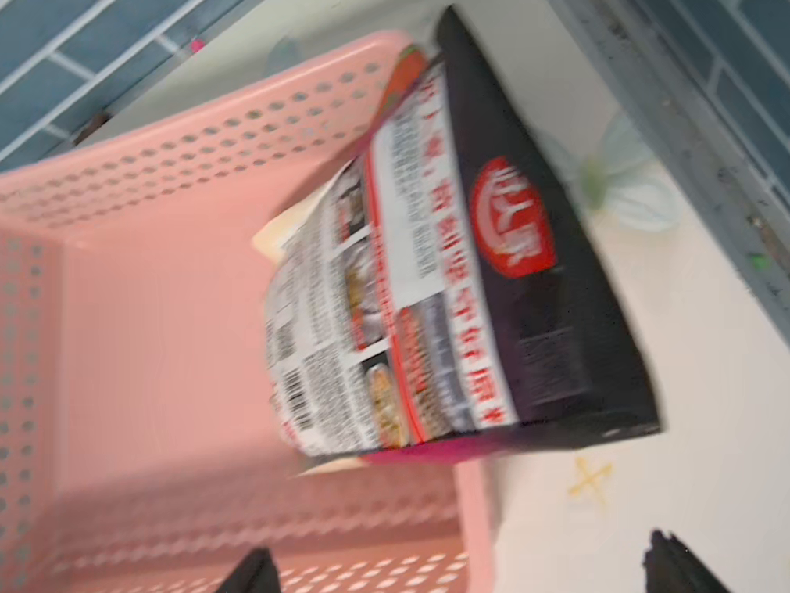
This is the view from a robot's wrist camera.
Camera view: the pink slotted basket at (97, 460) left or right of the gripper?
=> left
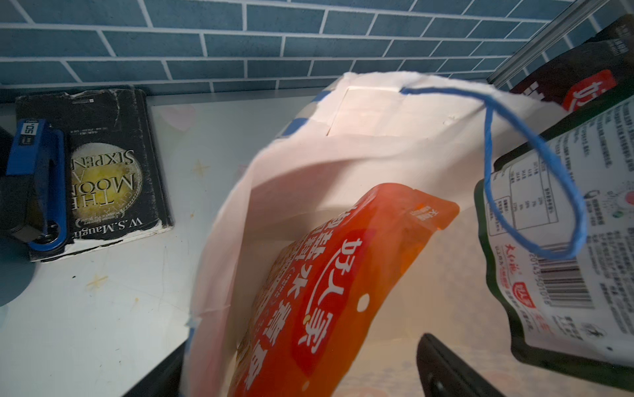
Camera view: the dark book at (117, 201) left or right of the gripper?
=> left
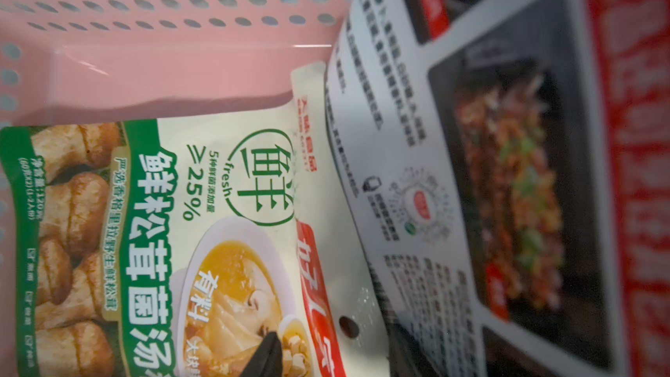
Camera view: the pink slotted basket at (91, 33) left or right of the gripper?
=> left
